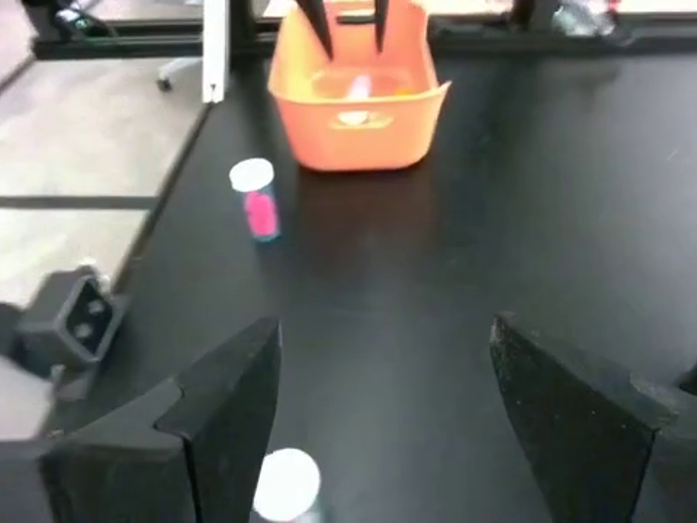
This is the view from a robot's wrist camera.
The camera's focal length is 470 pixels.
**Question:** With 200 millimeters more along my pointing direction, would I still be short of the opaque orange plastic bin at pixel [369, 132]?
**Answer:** yep

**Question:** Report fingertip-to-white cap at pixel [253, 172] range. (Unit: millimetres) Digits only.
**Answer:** 250

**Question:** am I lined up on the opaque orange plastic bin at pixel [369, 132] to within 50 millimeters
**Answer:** yep

